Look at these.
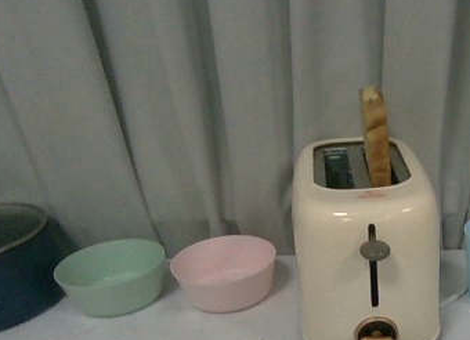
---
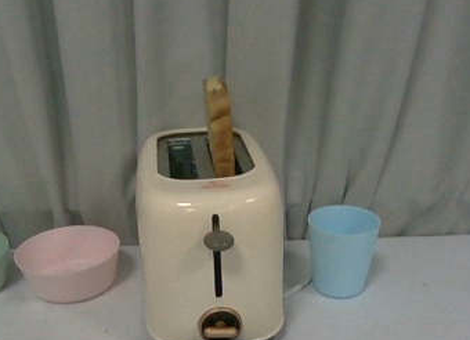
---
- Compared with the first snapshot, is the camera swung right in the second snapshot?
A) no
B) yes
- B
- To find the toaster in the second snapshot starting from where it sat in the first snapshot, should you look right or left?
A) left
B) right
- A
